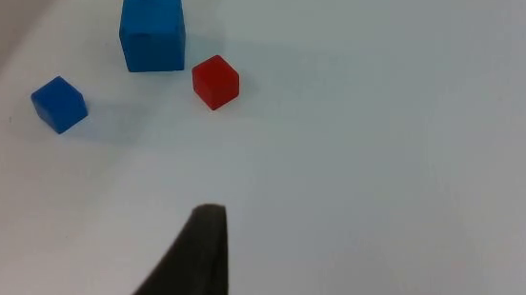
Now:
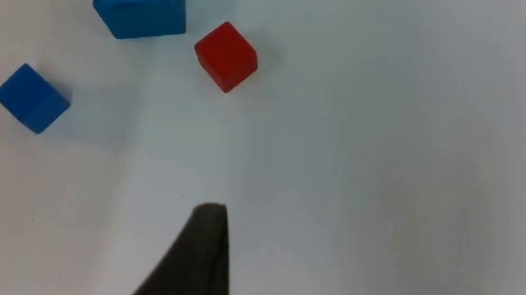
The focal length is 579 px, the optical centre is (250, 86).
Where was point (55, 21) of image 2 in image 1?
[82, 59]
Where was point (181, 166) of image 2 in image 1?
[173, 160]
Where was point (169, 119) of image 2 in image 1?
[166, 127]
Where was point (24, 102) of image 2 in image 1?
[54, 101]
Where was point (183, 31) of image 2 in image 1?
[182, 69]
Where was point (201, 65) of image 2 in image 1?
[195, 88]
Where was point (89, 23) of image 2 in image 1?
[108, 61]
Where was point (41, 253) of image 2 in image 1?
[50, 220]
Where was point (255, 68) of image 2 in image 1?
[237, 94]
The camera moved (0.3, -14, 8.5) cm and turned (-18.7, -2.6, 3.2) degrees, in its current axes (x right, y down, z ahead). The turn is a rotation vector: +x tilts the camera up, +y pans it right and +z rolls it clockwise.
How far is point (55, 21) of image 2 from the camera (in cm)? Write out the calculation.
Match in image 1: (82, 59)
Lens distortion: small
Without the rotation = (82, 59) rotated by (18.7, 2.6, -3.2) degrees = (93, -129)
Disparity in y = -129 − 21 = -150 px
Pixels from centre = -129 − 86 = -215 px
Depth = (focal length × move down − pixels from centre × move ahead) / disparity = (579 × (-14) − (-215) × 8.5) / (-150) = (-8106 − (-1827.5)) / (-150) = -6278.5 / (-150) = 41.9 cm
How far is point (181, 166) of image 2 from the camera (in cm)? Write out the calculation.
Match in image 1: (173, 160)
Lens distortion: small
Without the rotation = (173, 160) rotated by (18.7, 2.6, -3.2) degrees = (198, -27)
Disparity in y = -27 − 166 = -193 px
Pixels from centre = -27 − 86 = -113 px
Depth = (focal length × move down − pixels from centre × move ahead) / disparity = (579 × (-14) − (-113) × 8.5) / (-193) = (-8106 − (-960.5)) / (-193) = -7145.5 / (-193) = 37.0 cm
